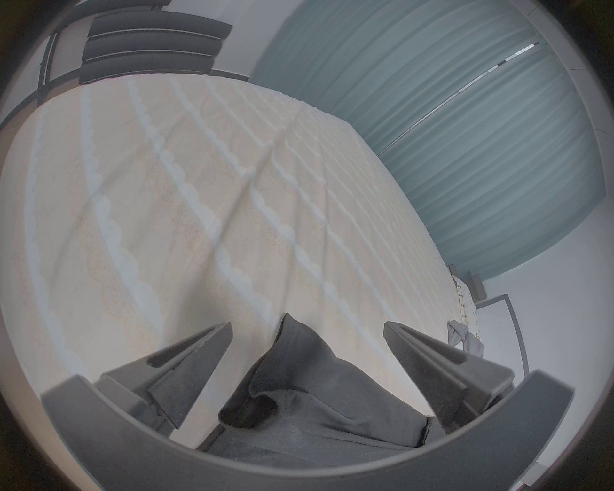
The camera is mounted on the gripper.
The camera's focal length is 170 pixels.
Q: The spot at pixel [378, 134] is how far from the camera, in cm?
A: 116 centimeters
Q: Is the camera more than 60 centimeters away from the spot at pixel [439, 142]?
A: yep
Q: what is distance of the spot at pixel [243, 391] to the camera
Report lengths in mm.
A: 92 millimeters
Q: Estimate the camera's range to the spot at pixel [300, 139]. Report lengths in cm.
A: 34 centimeters
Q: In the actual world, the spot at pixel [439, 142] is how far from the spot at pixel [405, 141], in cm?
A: 29 centimeters
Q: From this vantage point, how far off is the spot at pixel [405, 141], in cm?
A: 109 centimeters
